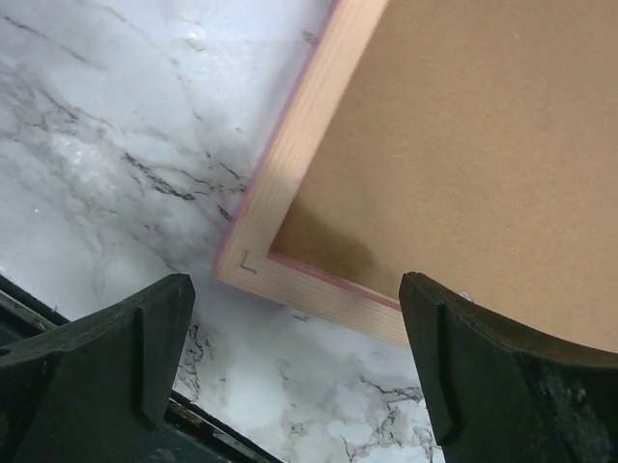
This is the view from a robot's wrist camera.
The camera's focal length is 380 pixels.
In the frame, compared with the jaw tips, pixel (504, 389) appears lower.
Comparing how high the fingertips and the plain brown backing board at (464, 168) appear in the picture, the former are lower.
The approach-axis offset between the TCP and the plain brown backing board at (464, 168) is 4.8 centimetres.
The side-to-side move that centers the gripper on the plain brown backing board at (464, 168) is 7.4 centimetres to the right.
